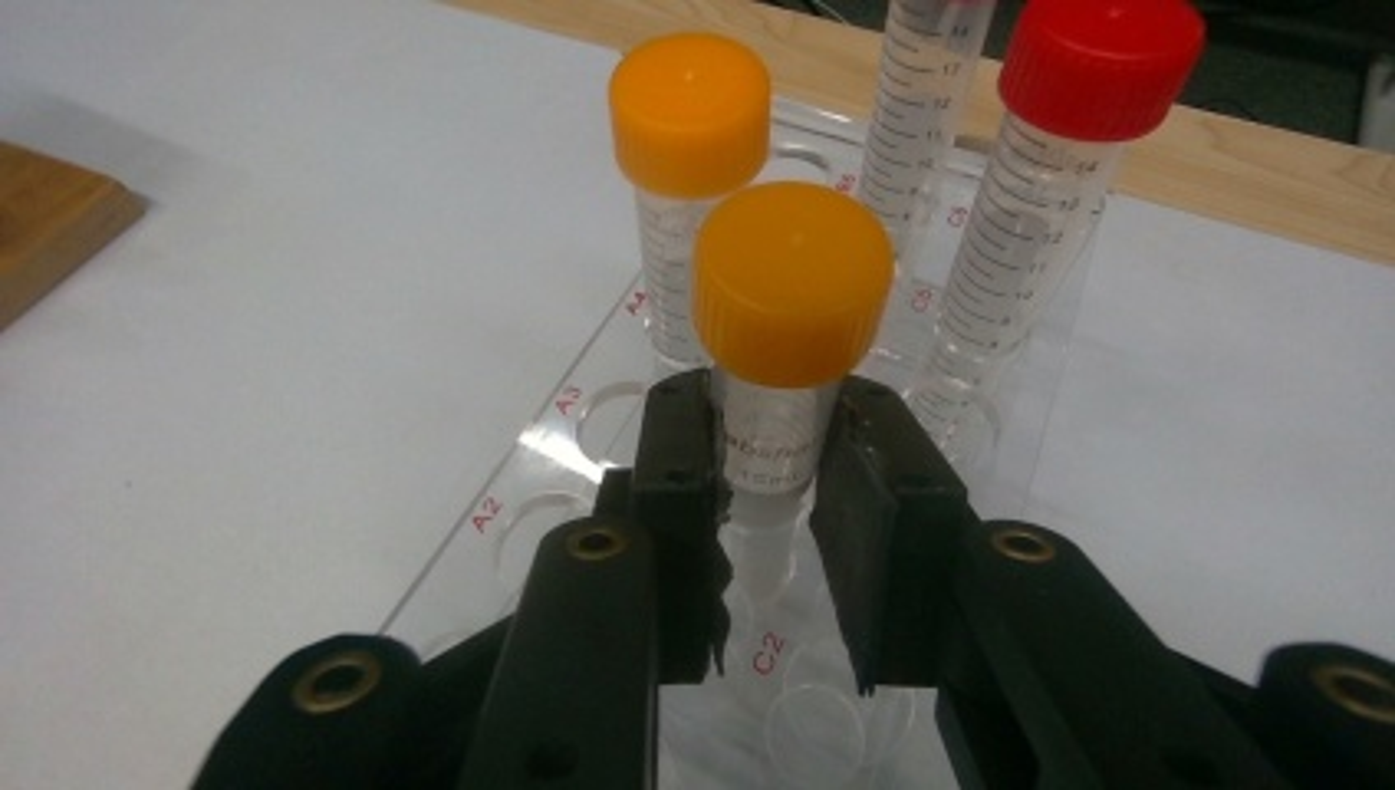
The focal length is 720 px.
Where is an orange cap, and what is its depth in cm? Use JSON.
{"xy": [689, 83], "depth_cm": 8.9}
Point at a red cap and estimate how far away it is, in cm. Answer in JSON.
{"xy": [1100, 54], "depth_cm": 8.3}
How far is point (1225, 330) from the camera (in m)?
0.219
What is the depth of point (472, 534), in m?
0.112
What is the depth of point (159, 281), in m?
0.238
